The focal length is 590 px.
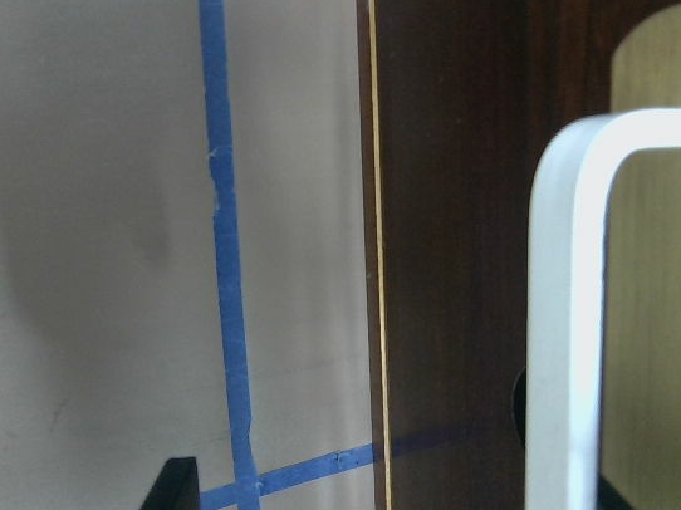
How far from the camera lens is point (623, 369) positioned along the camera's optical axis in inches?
5.54

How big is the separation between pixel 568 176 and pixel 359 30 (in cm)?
16.3

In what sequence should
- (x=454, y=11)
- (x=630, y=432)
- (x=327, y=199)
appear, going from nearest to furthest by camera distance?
(x=630, y=432) → (x=454, y=11) → (x=327, y=199)

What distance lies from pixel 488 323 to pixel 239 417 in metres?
0.127

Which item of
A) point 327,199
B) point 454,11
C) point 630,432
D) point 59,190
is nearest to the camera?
point 630,432

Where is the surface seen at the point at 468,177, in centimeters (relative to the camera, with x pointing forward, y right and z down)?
(20.0, 4.3, -2.6)

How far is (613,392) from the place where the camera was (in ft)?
0.469

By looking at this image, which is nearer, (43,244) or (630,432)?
(630,432)

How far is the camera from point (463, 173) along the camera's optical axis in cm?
20.3

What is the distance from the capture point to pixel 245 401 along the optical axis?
26.6cm

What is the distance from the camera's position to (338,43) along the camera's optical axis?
0.259 m

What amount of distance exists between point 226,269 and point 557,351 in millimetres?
159

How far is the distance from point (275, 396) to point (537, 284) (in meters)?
0.169

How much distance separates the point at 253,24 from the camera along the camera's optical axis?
24.2 centimetres

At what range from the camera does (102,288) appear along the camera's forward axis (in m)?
0.233

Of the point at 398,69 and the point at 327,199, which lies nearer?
the point at 398,69

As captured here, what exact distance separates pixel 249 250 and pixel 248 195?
0.024 m

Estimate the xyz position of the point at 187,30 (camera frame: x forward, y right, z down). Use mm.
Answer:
(232, -60, -89)

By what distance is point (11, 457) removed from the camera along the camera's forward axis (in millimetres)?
228

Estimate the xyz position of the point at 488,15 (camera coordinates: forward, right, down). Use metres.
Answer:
(0.183, 0.046, -0.074)

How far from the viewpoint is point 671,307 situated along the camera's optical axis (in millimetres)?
131

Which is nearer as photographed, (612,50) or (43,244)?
(612,50)

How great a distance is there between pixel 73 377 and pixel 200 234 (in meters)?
0.076
